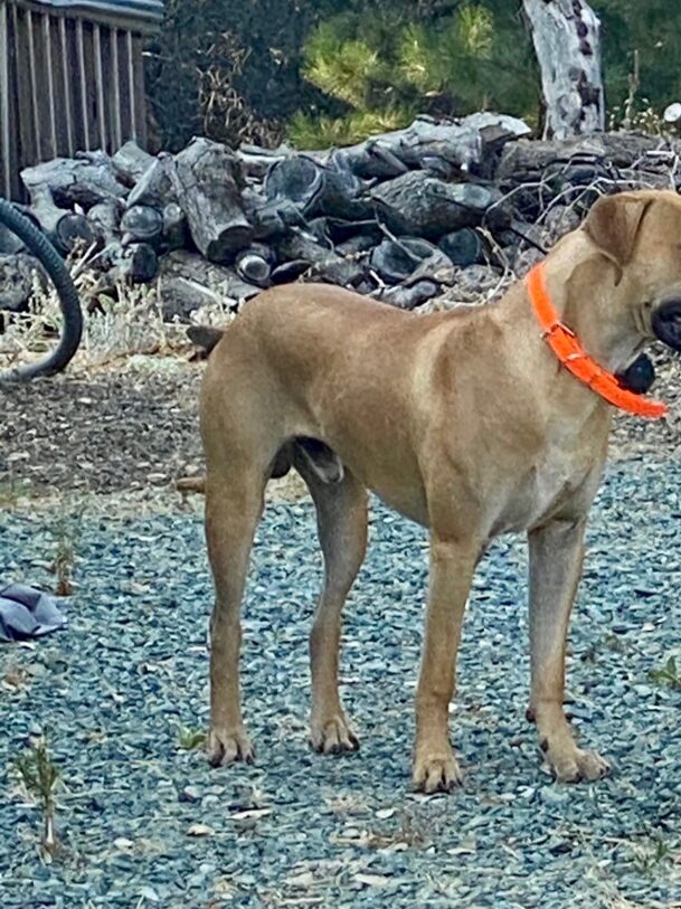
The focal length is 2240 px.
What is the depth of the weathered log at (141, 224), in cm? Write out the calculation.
Edge pixels: (119, 225), (163, 225)
True span ≈ 27.6 cm
Apparent span = 163 - 119 = 44 px
Depth = focal length × true span / apparent span = 2240 × 27.6 / 44 = 1405.1 cm
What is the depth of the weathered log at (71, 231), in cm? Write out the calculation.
Edge pixels: (54, 245), (89, 221)
True span ≈ 26.7 cm
Apparent span = √((89 - 54)² + (245 - 221)²) = 42 px
Depth = focal length × true span / apparent span = 2240 × 26.7 / 42 = 1424.0 cm
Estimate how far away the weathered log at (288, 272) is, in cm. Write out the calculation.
Edge pixels: (270, 275), (310, 267)
True span ≈ 25.0 cm
Apparent span = √((310 - 270)² + (275 - 267)²) = 41 px
Depth = focal length × true span / apparent span = 2240 × 25.0 / 41 = 1365.9 cm
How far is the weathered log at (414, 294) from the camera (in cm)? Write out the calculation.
Edge pixels: (381, 300), (440, 285)
True span ≈ 37.3 cm
Apparent span = √((440 - 381)² + (300 - 285)²) = 61 px
Depth = focal length × true span / apparent span = 2240 × 37.3 / 61 = 1369.7 cm
